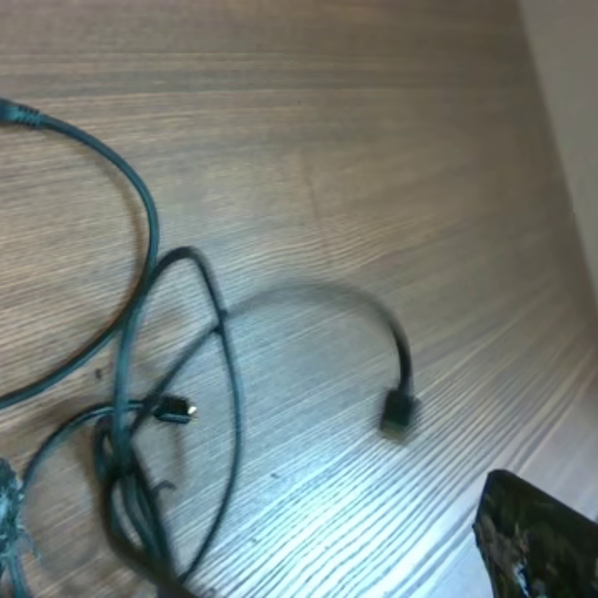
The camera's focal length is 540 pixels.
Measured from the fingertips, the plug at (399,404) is 36.3 centimetres away.
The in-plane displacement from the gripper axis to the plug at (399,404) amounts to 11.6 centimetres right and 19.4 centimetres down.
